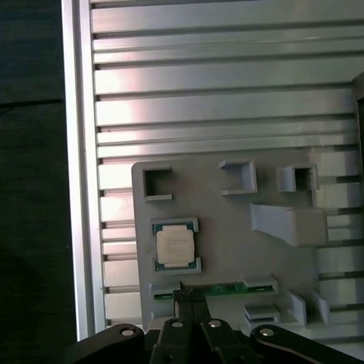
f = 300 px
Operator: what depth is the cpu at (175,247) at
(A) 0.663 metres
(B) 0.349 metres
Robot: (B) 0.349 metres
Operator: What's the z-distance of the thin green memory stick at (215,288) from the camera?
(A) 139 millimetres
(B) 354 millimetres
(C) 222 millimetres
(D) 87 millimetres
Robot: (B) 354 millimetres
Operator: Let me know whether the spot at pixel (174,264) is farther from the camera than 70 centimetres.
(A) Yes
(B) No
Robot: (B) No
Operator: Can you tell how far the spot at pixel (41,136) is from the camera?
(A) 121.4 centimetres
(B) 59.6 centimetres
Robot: (A) 121.4 centimetres
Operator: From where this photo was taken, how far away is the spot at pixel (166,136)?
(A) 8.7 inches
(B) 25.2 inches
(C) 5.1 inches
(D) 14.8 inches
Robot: (D) 14.8 inches
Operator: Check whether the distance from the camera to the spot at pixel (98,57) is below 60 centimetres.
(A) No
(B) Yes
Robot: (B) Yes
